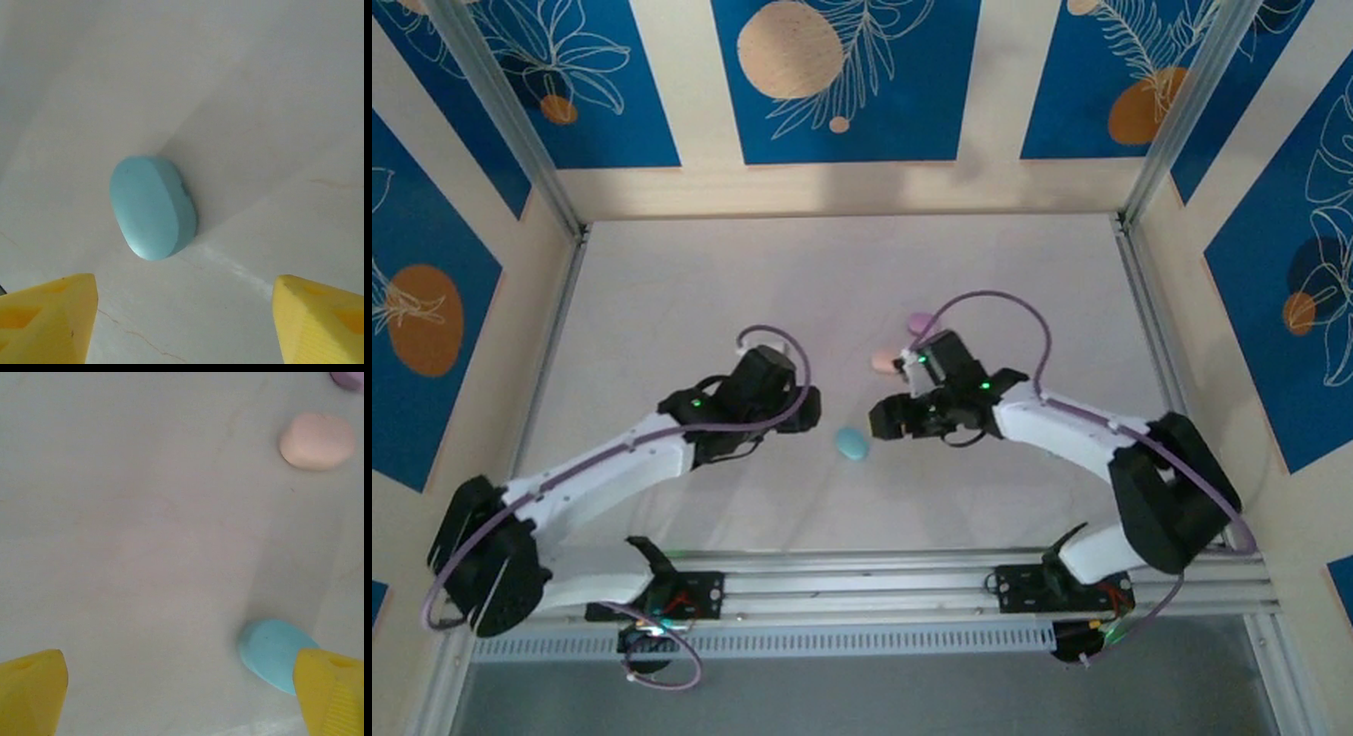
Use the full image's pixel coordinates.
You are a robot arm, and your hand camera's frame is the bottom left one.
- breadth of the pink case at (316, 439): 6 cm
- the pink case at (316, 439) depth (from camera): 23 cm
